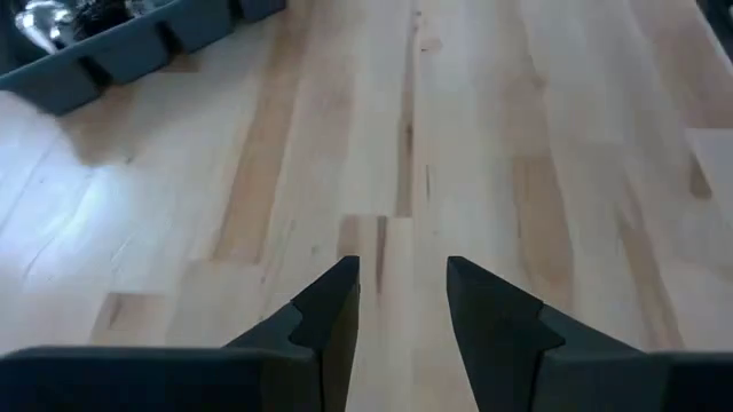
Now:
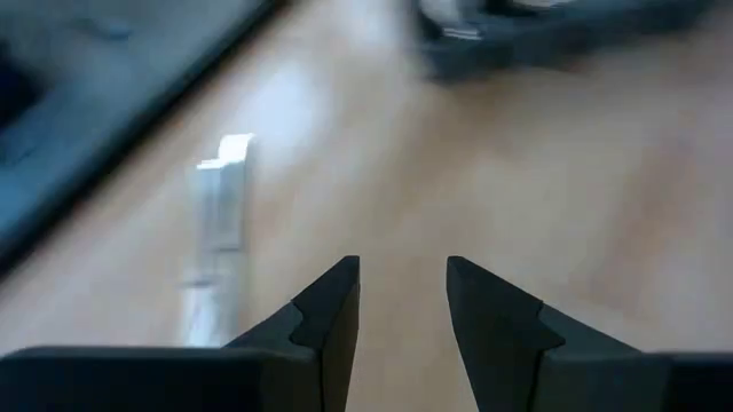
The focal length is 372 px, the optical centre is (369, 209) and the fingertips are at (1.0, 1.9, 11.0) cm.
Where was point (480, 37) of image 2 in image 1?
[61, 50]
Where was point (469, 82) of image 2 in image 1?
[86, 104]
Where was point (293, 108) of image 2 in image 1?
out of view
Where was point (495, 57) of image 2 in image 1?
[91, 73]
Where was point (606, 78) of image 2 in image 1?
[209, 69]
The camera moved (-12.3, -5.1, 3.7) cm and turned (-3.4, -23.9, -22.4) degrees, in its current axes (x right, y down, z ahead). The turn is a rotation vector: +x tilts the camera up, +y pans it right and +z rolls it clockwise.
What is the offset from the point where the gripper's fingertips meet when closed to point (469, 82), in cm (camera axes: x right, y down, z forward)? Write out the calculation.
In image 1: (86, 104)
Lens distortion: small
With the camera's turn undone = (86, 104) rotated by (3.4, 23.9, 22.4) degrees = (327, 41)
Parallax in x = 327 − 469 = -142 px
Pixels from centre = 327 − 369 = -42 px
Depth = (focal length × move right − pixels from centre × move ahead) ÷ parallax = (372 × (-12.3) − (-42) × 3.7) ÷ (-142) = (-4575.6 − (-155.4)) ÷ (-142) = -4420.2 ÷ (-142) = 31.1 cm
Right of the camera = (x − centre x) × depth ÷ focal length = (469 − 369) × 31.1 ÷ 372 = 8.4 cm
Down from the camera = (y − centre y) × depth ÷ focal length = (82 − 209) × 31.1 ÷ 372 = -10.6 cm
From the fingertips = (right, down, depth) − fingertips = (8.4, -10.6, 31.1) − (1.0, 1.9, 11.0) = (7.4, -12.5, 20.1) cm
Would closing now pinch that exact spot? no
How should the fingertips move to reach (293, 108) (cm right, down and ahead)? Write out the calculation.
In image 1: out of view, so can't triangulate
Depth ≈ 33.2 cm
Right of the camera = (x − centre x) × depth ÷ focal length = (293 − 369) × 33.2 ÷ 372 = -6.8 cm
Down from the camera = (y − centre y) × depth ÷ focal length = (108 − 209) × 33.2 ÷ 372 = -9.0 cm
From the fingertips = (right, down, depth) − fingertips = (-6.8, -9.0, 33.2) − (1.0, 1.9, 11.0) = (-7.8, -10.9, 22.2) cm
Would closing now pinch that exact spot? no
